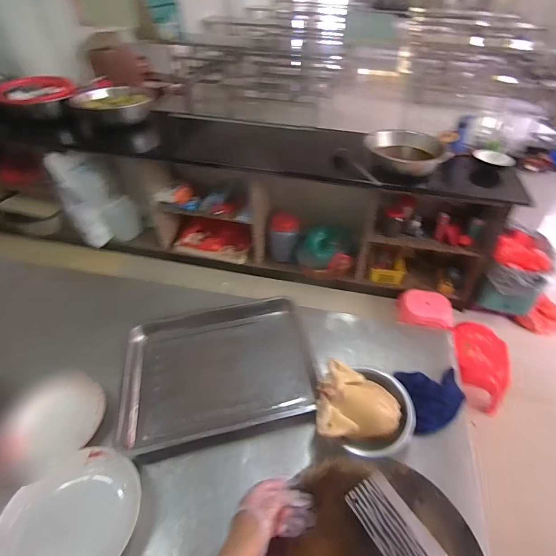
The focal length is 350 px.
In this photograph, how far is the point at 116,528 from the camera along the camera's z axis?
65.8 cm

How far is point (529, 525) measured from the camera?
155.8 cm

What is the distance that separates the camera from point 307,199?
2.174m

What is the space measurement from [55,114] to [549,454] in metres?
3.162

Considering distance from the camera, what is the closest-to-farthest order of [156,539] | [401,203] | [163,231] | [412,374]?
[156,539]
[412,374]
[401,203]
[163,231]

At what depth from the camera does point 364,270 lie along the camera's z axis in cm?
207.5

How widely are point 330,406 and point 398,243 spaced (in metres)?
1.329

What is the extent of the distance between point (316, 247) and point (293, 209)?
0.305m

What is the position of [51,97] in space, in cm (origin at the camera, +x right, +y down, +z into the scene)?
(-124.1, -100.1, 198.4)

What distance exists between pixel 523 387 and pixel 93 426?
74.58 inches

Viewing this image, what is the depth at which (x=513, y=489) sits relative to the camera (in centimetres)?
162.3

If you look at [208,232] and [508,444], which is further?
[208,232]

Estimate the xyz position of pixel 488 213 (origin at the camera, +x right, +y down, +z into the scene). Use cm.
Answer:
(113.2, -35.0, 175.4)

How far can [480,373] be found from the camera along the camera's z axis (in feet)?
5.269

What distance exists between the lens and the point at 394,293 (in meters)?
2.157

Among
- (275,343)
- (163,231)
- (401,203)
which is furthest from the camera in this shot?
(163,231)

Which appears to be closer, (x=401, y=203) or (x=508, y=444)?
(x=508, y=444)

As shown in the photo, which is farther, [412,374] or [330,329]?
[330,329]

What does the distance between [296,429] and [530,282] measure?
1679 millimetres

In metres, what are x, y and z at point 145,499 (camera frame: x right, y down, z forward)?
(-0.241, 0.409, 0.689)

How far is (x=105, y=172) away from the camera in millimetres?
2306

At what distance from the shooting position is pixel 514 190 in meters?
1.662

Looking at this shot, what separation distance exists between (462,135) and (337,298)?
3.813 feet
